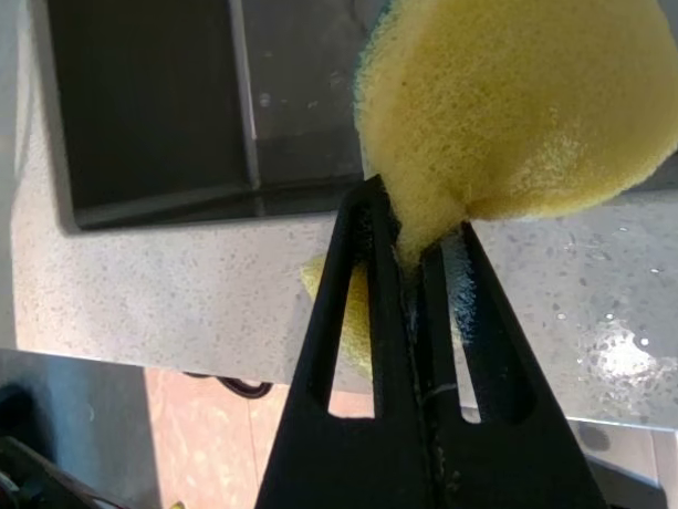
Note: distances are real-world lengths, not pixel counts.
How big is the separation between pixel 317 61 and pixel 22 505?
0.515m

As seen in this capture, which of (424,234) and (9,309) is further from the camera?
(9,309)

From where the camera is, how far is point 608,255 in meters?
0.304

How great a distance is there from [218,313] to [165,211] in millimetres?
183

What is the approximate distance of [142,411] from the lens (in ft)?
7.068

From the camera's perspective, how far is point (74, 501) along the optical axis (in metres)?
0.660

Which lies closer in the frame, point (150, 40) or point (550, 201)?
point (550, 201)

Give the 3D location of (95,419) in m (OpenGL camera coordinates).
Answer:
(-0.795, -0.539, -2.313)

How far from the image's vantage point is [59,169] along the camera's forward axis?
0.571 m

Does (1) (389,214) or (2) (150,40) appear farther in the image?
(2) (150,40)

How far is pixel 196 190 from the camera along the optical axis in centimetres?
66.0

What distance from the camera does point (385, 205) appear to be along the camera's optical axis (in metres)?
0.109

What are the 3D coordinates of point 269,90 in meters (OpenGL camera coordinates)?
(-0.072, 0.168, -0.720)

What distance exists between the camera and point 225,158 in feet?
2.251

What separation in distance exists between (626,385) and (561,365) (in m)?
0.029

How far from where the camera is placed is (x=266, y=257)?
44.1cm

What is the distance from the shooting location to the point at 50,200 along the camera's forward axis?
592 millimetres

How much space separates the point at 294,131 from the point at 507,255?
410 millimetres

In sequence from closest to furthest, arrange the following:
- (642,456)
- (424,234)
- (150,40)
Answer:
(424,234)
(150,40)
(642,456)

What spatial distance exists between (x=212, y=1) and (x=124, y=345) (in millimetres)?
337

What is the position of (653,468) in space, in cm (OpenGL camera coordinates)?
(41.7, -28.4, -94.8)

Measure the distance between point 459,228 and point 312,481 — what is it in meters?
0.048

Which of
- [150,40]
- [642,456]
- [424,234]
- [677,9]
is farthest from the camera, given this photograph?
[642,456]
